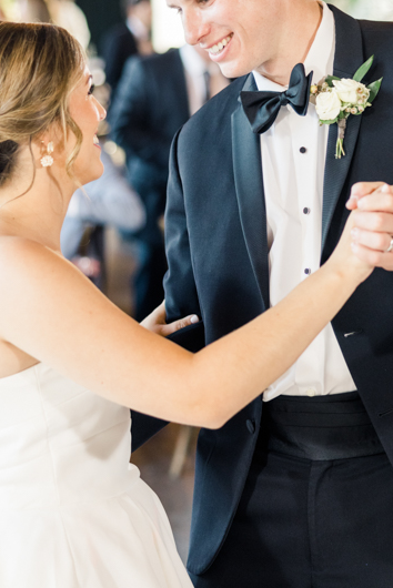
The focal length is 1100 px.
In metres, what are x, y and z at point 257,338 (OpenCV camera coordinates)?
(0.08, 0.06, 1.39)

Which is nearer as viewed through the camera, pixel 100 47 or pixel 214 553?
pixel 214 553

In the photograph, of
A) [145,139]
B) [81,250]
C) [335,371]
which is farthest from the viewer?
[145,139]

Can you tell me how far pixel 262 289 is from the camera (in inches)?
65.8

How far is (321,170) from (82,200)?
10.2 feet

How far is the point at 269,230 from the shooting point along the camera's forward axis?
5.59ft

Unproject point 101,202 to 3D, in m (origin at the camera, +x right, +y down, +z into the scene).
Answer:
(-0.42, -0.40, 4.87)

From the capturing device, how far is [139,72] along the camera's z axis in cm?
545

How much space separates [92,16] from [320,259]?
12224 mm

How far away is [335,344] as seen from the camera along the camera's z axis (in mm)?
1648

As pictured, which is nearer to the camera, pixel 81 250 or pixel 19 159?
pixel 19 159

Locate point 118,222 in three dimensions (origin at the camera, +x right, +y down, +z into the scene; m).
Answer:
(-0.35, -0.32, 4.92)

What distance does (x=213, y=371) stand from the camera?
1.38 metres

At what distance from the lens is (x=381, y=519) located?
1.65m

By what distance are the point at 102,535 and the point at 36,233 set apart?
0.43 metres

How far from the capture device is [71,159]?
5.13 ft

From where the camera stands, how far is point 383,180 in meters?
1.60

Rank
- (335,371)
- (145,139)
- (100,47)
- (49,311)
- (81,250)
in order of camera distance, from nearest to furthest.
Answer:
(49,311) → (335,371) → (81,250) → (145,139) → (100,47)

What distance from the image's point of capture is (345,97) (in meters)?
1.53

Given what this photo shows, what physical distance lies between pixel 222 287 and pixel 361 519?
1.36ft

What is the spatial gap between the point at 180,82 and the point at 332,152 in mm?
3889

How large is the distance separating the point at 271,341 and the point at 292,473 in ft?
1.25

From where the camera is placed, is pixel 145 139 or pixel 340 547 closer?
pixel 340 547
